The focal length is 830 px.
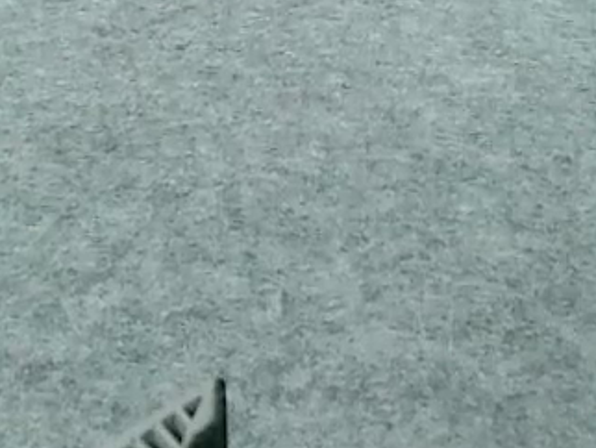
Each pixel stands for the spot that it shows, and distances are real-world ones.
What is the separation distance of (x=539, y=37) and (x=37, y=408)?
0.239 meters

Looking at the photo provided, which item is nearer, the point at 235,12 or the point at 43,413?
the point at 43,413

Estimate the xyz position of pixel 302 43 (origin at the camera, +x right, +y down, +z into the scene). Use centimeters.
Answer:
(0.2, -7.2, 33.9)

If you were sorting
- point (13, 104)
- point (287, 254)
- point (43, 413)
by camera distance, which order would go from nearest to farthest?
point (43, 413) → point (287, 254) → point (13, 104)

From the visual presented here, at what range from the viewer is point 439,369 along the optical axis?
22.9 cm

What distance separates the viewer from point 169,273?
9.97 inches

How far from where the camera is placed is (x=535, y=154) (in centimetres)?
29.2

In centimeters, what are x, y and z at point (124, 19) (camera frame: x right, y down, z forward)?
(-7.2, -8.5, 35.1)

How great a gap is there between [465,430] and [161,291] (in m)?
0.096

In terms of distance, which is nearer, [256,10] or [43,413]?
[43,413]

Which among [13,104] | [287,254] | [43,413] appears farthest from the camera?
[13,104]

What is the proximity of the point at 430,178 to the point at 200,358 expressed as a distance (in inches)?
4.06

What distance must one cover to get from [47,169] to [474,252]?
0.146 meters

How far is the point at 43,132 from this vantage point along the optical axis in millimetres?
301

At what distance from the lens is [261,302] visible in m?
0.245

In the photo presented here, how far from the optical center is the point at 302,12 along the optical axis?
1.163 ft

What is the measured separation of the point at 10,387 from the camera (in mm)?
225

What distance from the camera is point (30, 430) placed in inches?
8.49

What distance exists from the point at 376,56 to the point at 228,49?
59 mm

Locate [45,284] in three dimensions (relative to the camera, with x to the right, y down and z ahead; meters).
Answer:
(-0.076, 0.018, 0.250)

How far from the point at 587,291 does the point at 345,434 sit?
88 mm

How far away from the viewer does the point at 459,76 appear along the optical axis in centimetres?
32.3

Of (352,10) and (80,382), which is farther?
(352,10)
